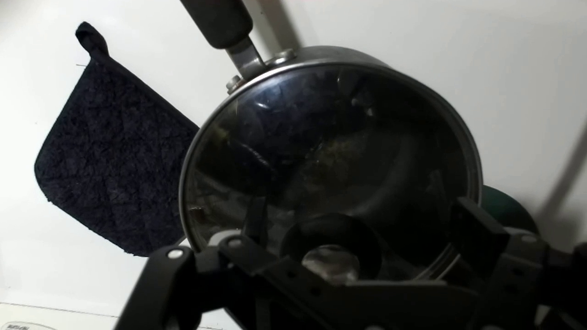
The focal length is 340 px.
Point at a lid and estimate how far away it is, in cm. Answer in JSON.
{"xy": [337, 140], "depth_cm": 32.3}
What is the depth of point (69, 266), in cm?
38.7
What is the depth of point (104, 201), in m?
0.340
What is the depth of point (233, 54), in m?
0.185
